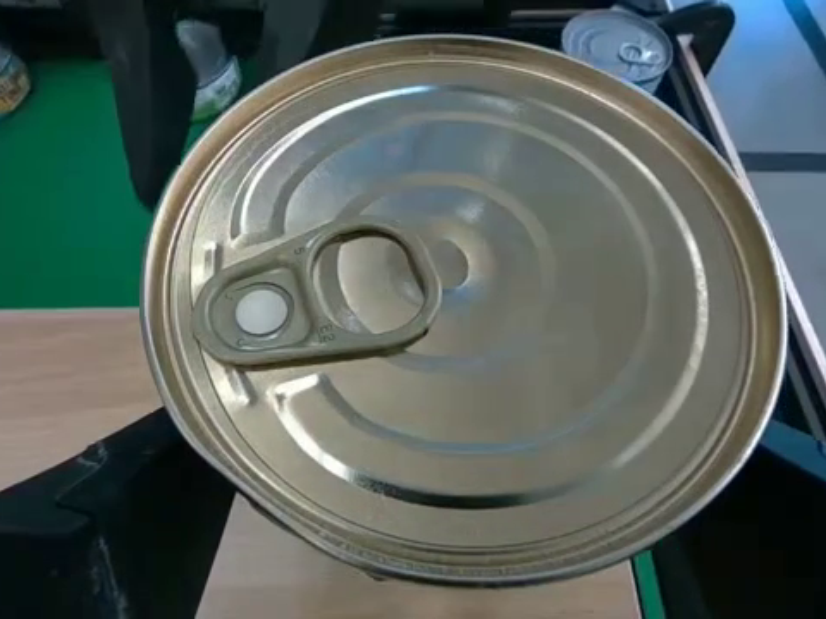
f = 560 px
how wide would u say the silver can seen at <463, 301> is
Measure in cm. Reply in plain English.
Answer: I'd put it at 9.0 centimetres.
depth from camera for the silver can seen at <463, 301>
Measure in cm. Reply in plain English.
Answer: 8.0 centimetres.
